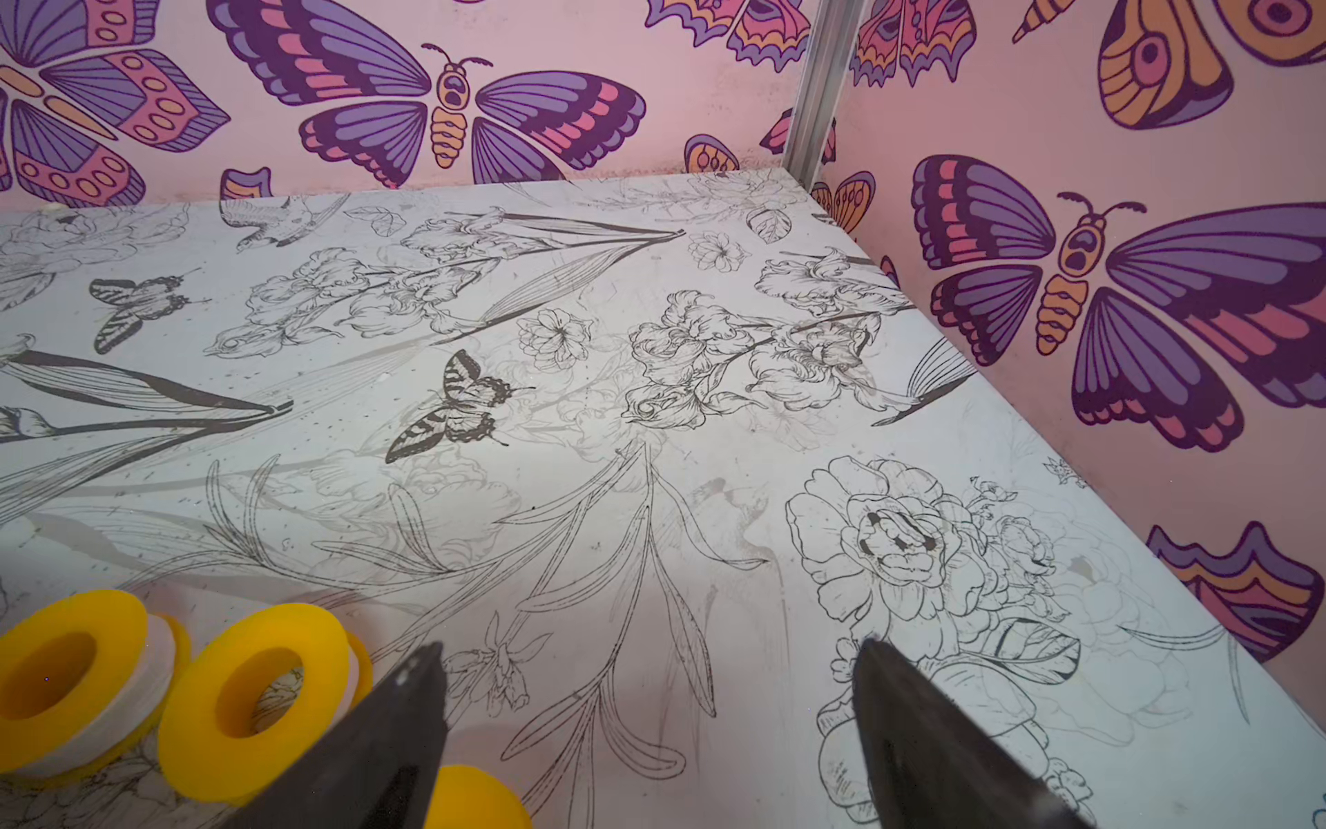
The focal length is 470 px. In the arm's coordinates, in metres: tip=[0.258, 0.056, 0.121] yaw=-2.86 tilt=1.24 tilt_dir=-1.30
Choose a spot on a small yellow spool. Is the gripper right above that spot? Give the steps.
Small yellow spool: pixel (472, 801)
Going straight down, the gripper lands at: (642, 775)
Offset right in the picture: about -0.055 m
Offset up in the picture: about -0.011 m
Picture right, in the arm's axes = (cos(yaw), sin(yaw)) = (cos(-2.86), sin(-2.86)) = (-0.961, -0.278)
Picture up, in the arm's axes = (-sin(yaw), cos(yaw)) = (0.278, -0.961)
Move = offset right * picture right + offset up * picture up = -0.055 * (-0.961, -0.278) + (-0.011) * (0.278, -0.961) = (0.050, 0.026) m
Target = tip + move = (0.258, 0.056) + (0.050, 0.026) = (0.308, 0.082) m
Length of the move = sqrt(0.050^2 + 0.026^2) = 0.056 m
Lined up (within 0.02 m)? 0.056 >= 0.02, so no
